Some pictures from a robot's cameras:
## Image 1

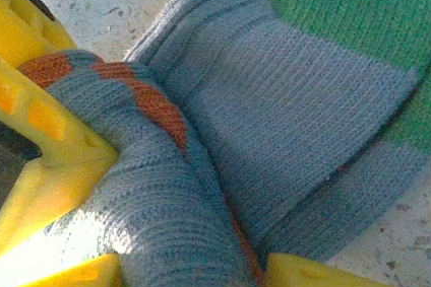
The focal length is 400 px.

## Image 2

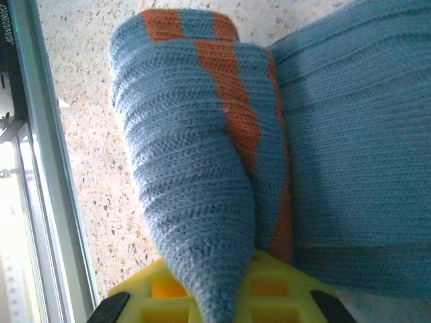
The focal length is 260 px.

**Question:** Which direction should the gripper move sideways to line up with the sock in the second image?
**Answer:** Right.

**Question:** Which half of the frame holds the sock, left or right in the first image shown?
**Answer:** Right.

